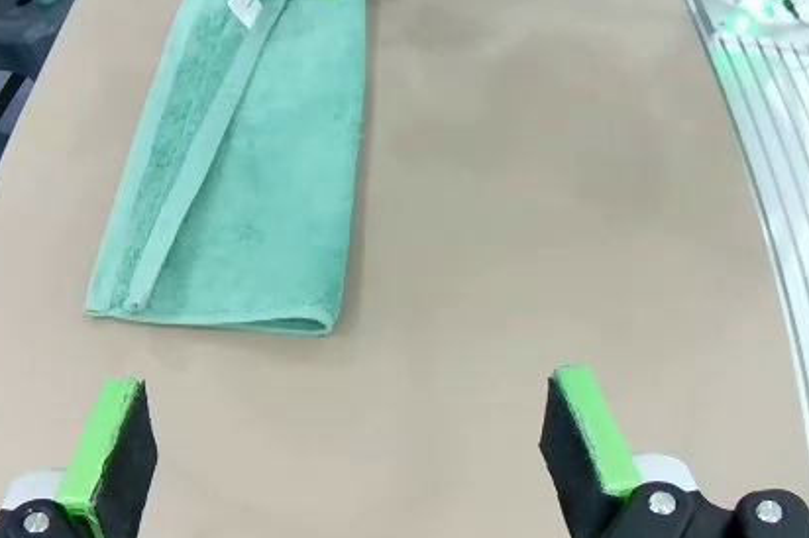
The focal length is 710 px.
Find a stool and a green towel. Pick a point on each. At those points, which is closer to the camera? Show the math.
Stool: at (6, 30), depth ~ 132.1 cm
Green towel: at (228, 226), depth ~ 48.9 cm
Compare the depths: 48.9 < 132.1
Answer: green towel
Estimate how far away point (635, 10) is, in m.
0.63
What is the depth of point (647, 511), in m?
0.09
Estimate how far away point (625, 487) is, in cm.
9.5
